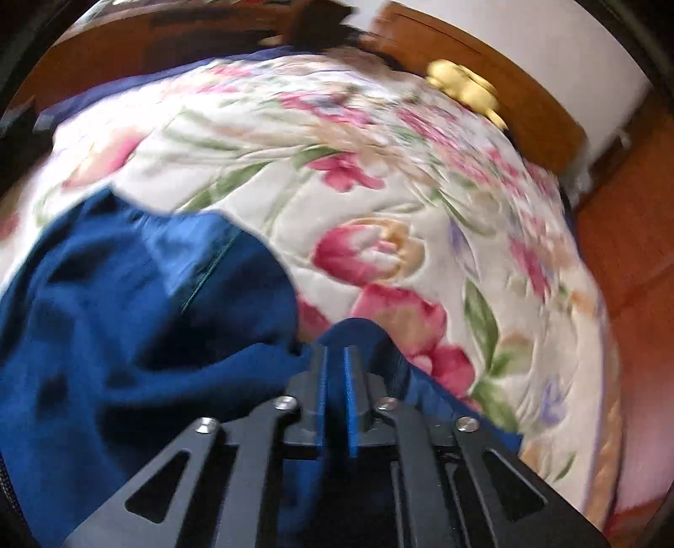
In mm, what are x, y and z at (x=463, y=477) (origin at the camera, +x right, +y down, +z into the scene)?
(34, 50, 48)

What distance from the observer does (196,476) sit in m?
0.04

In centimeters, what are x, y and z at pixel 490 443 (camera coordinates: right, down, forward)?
(4.5, 4.5, 5.5)

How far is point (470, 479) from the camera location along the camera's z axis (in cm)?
4.5

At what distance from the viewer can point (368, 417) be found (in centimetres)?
7.3

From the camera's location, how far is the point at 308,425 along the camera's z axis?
7.2 cm

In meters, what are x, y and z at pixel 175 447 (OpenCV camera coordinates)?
(-0.044, 0.045, 0.052)

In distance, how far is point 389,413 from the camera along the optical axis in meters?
0.07

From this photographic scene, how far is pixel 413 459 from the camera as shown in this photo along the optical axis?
0.05 metres

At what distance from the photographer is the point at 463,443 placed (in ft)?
0.19

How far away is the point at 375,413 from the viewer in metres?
0.07

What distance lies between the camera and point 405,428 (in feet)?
0.21
